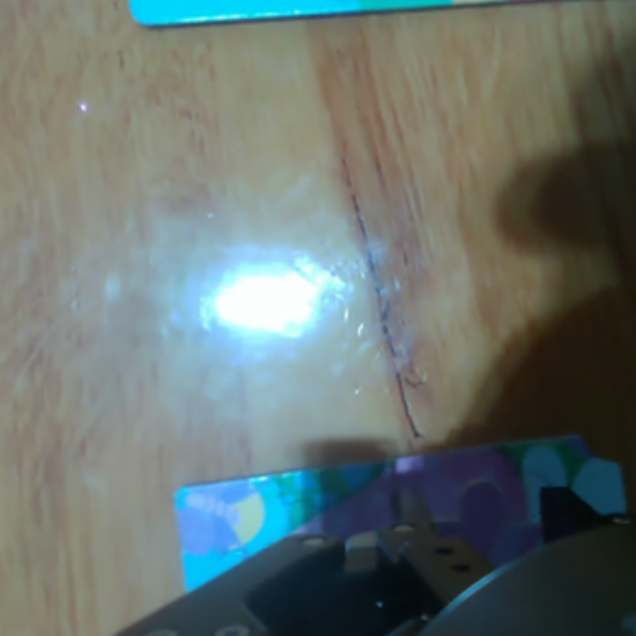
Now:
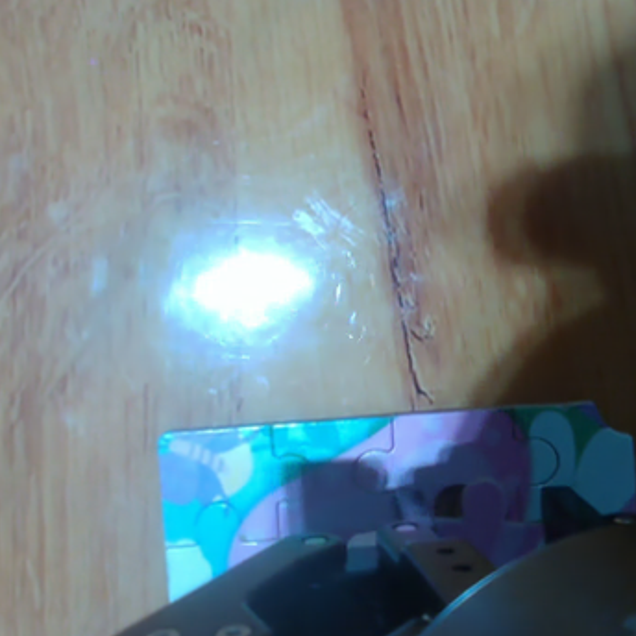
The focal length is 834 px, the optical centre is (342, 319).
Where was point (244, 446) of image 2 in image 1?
[256, 496]
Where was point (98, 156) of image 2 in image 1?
[102, 235]
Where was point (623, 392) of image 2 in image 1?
[607, 424]
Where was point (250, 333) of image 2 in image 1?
[254, 390]
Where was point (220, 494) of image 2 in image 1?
[236, 543]
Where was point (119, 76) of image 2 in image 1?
[117, 160]
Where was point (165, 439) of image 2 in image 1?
[181, 493]
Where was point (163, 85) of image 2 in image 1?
[158, 166]
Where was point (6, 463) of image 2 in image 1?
[34, 525]
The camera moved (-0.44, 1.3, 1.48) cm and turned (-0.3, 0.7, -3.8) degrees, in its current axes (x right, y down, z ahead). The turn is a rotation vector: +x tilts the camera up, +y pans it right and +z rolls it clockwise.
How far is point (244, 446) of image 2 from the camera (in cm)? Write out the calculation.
In image 1: (256, 496)
Lens distortion: small
Corrected for the turn = (256, 496) rotated by (0.3, -0.7, 3.8) degrees = (234, 485)
Shift in y = 485 − 446 = 39 px
Pixels from centre = 485 − 319 = 166 px
Depth = (focal length × move down − pixels from centre × move ahead) / shift = (834 × 1.3 − 166 × 1.48) / 39 = (1084.2 − 245.68) / 39 = 838.52 / 39 = 21.5 cm
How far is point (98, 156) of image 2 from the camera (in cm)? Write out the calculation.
In image 1: (102, 235)
Lens distortion: small
Corrected for the turn = (102, 235) rotated by (0.3, -0.7, 3.8) degrees = (97, 214)
Shift in y = 214 − 156 = 58 px
Pixels from centre = 214 − 319 = -105 px
Depth = (focal length × move down − pixels from centre × move ahead) / shift = (834 × 1.3 − (-105) × 1.48) / 58 = (1084.2 − (-155.4)) / 58 = 1239.6 / 58 = 21.4 cm
